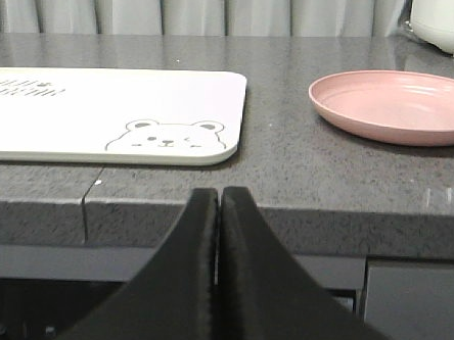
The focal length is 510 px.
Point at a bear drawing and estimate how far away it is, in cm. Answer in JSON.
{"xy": [146, 134], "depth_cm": 51.0}
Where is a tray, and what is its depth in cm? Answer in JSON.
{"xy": [49, 114], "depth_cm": 56.4}
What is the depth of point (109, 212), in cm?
39.9
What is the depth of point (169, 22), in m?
1.012
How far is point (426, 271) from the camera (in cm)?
40.4
